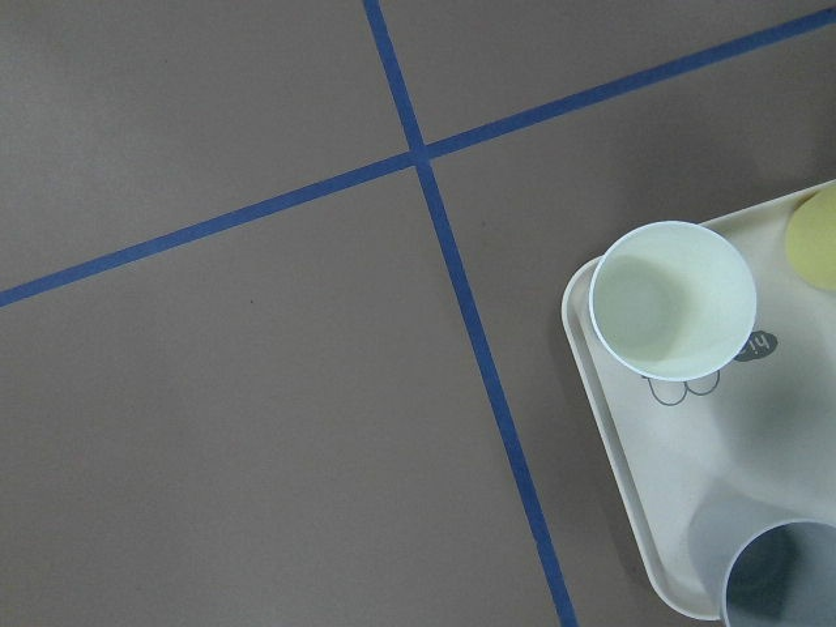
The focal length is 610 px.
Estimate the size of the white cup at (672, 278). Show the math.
True size ~ 8.3 cm
Edge pixels: (672, 221), (672, 380)
Apparent size = 380 - 221 = 159 px
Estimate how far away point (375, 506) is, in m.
0.38
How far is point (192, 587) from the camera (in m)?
0.39
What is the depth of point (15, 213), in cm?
41.5
